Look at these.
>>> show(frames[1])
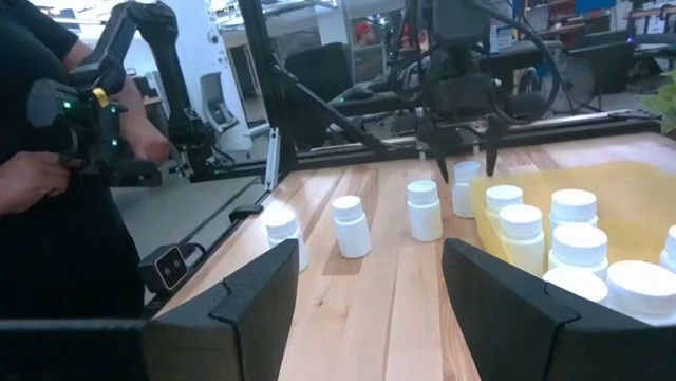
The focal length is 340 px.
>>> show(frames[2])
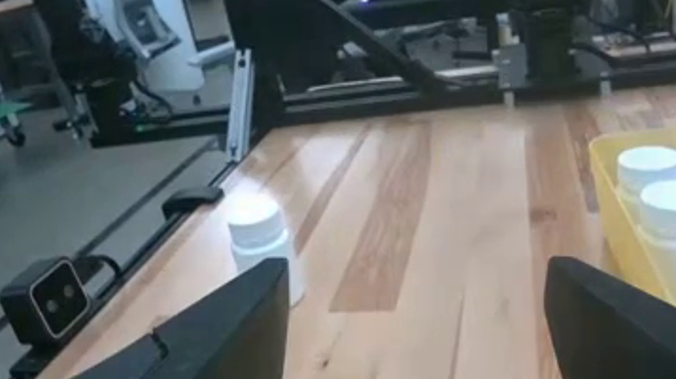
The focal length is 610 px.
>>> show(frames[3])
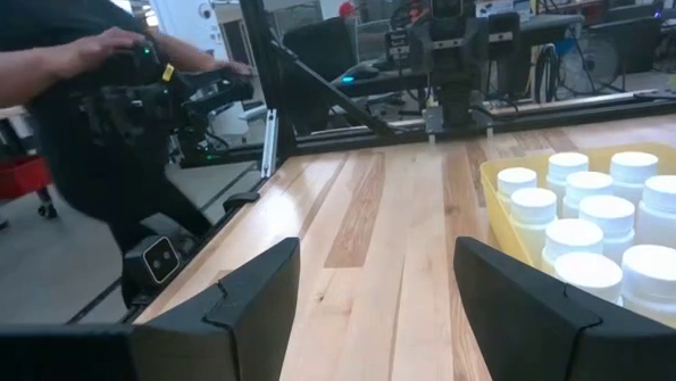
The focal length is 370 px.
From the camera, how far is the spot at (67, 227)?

about 2703 mm

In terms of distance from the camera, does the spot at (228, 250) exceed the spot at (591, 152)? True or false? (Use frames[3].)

true

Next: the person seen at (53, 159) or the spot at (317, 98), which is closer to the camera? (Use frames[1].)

the person seen at (53, 159)

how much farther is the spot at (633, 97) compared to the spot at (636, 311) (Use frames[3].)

about 457 mm

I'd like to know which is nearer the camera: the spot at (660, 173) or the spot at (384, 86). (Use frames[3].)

the spot at (660, 173)

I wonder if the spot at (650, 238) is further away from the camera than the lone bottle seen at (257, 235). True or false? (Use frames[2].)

false

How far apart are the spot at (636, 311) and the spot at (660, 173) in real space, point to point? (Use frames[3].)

about 233 mm

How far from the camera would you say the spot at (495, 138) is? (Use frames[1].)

about 430 mm

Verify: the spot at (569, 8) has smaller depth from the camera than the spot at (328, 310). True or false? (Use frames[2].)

false

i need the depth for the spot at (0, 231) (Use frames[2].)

about 2662 mm

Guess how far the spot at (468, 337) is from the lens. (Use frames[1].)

about 90 mm

